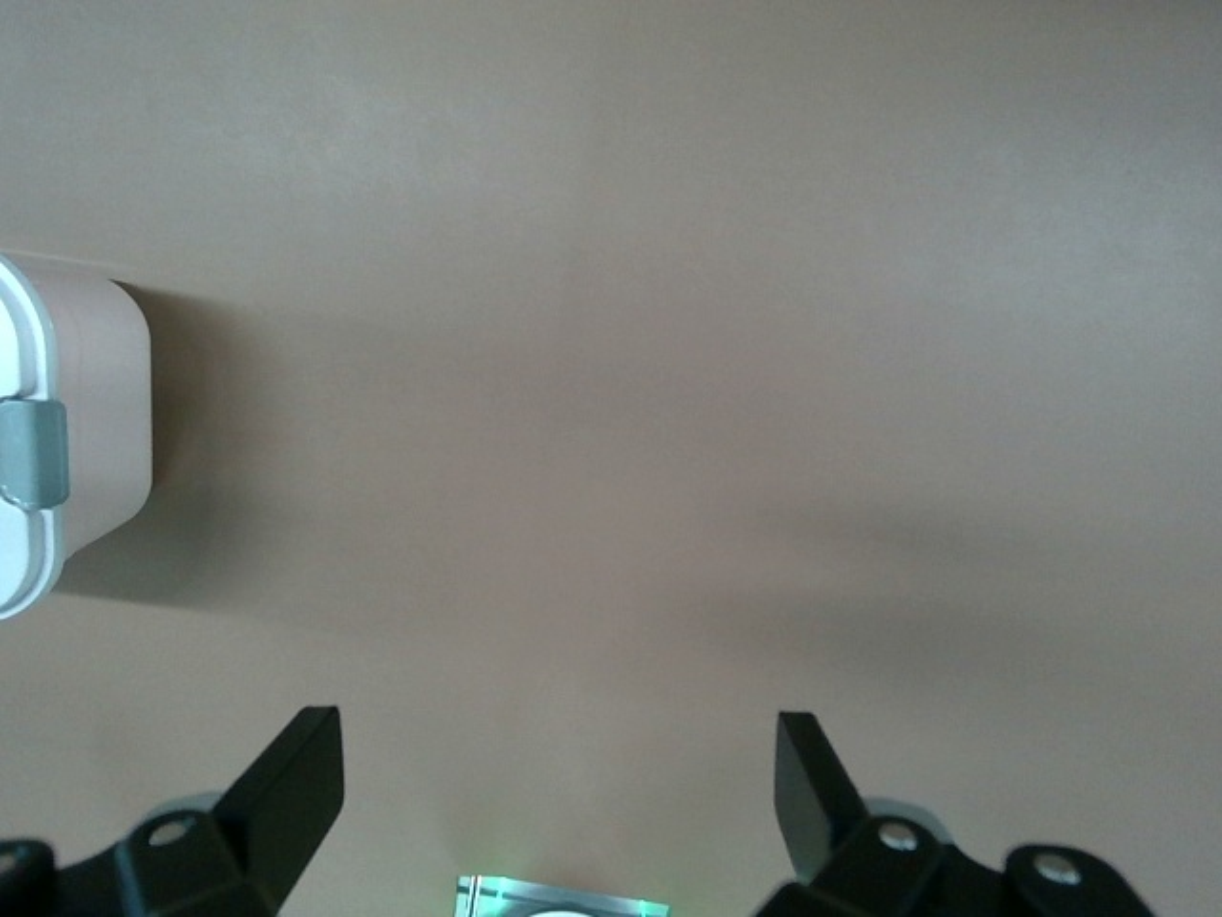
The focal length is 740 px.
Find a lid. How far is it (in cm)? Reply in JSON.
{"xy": [31, 415], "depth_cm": 41.5}
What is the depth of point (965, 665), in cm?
61.0
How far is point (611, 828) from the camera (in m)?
0.655
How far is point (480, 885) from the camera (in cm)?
67.3
